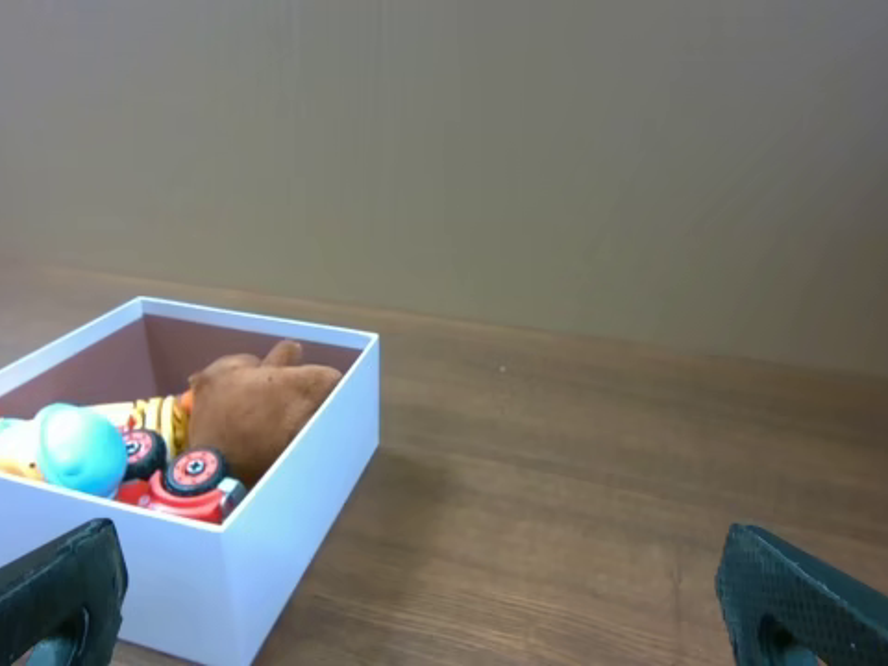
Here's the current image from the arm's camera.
The wheel at <197, 472> is how far from the camera?
A: 56 inches B: 34 inches C: 20 inches D: 12 inches
=> D
Would a move to the left bring the gripper in line with the box at <213, 572>?
A: No B: Yes
=> B
How far into the scene is the plush at <254, 398>, counting from the camera?
A: 27 inches B: 14 inches C: 19 inches
=> B
Tell me how much farther the gripper must advance to line up with the box at <213, 572>.
A: 3 inches B: 4 inches C: 7 inches D: 12 inches
=> B
The plush at <254, 398>, left or right of the fingertips, and how much?
A: 4 inches left B: 4 inches right
=> A
